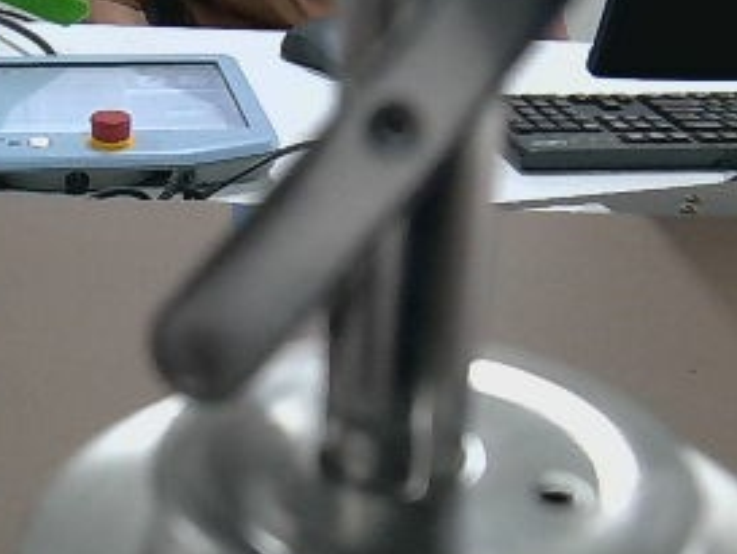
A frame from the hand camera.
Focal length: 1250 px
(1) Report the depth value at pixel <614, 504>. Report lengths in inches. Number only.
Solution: 6
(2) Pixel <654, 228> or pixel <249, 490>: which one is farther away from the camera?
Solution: pixel <654, 228>
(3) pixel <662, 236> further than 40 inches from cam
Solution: No
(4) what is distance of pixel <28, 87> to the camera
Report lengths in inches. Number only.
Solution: 38
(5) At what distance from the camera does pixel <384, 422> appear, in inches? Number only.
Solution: 6
